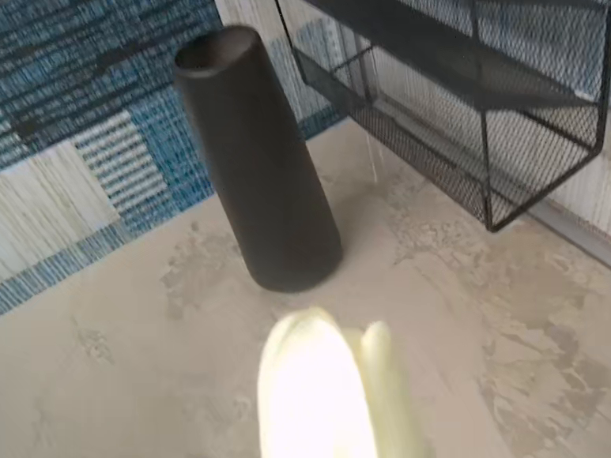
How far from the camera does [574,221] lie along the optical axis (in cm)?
51.7

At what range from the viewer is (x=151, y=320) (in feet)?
1.839

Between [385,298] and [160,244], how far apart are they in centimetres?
28.7

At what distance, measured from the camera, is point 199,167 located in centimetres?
75.2

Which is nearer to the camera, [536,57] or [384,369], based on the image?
[384,369]

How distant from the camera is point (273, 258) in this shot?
1.661 ft

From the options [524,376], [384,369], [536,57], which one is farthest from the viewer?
[536,57]

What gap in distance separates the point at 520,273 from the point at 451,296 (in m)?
0.067

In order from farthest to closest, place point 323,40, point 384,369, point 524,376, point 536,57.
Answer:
point 323,40 → point 536,57 → point 524,376 → point 384,369

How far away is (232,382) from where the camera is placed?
18.73 inches

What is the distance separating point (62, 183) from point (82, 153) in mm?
41

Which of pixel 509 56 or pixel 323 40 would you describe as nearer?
pixel 509 56

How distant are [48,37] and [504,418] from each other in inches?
22.15

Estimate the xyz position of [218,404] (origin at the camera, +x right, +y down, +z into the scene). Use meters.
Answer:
(-0.073, 0.145, 0.463)

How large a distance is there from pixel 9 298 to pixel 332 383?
719 millimetres

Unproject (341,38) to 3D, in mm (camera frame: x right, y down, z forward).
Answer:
(55, -232, 752)

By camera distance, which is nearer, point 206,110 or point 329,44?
point 206,110

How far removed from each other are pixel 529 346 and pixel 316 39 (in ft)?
1.606

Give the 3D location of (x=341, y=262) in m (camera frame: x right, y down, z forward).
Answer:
(0.040, 0.035, 0.546)

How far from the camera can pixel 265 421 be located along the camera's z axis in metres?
0.101

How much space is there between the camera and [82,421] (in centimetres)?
49.3

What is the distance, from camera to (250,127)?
433mm

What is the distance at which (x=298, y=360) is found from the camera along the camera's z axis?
0.321ft
